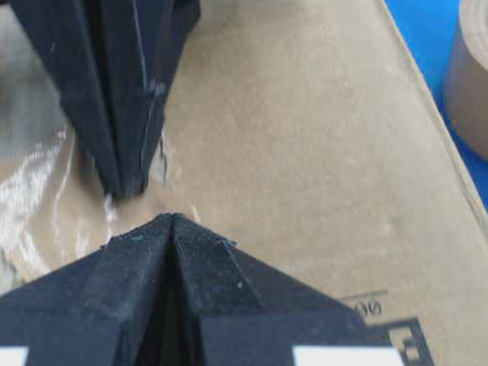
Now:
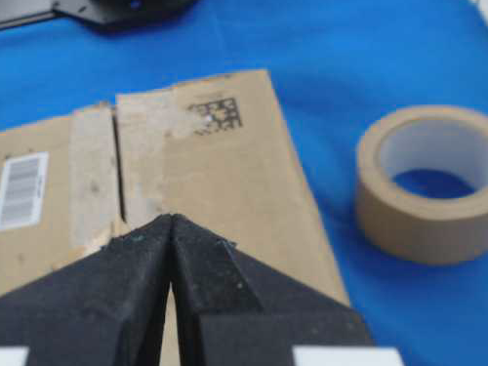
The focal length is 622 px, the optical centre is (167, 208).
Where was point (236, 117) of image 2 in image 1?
out of view
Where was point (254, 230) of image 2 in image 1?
[305, 73]
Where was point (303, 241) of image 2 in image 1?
[405, 94]
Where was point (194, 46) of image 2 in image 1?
out of view
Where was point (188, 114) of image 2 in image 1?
out of view
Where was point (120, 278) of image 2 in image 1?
on the gripper
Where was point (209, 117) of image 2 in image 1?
out of view
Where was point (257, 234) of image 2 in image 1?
[311, 81]
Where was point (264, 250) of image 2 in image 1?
[327, 113]
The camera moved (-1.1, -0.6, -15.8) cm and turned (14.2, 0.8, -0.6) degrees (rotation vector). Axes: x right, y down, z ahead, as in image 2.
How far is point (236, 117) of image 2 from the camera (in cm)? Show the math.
Same point in image 1: out of view, so can't triangulate
Depth by eye ≈ 39.3 cm
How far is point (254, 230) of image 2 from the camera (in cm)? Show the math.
Same point in image 1: (305, 73)
Lens distortion: small
Without the rotation = (305, 73) rotated by (-14.2, -0.8, 0.6) degrees = (294, 231)
Parallax in x = 294 - 254 = 40 px
Pixels from centre = 294 - 167 = 127 px
Depth = (focal length · move right - pixels from centre · move ahead) / parallax = (622 · (-1.1) - 127 · (-15.8)) / 40 = (-684.2 - (-2006.6)) / 40 = 1322.4 / 40 = 33.1 cm
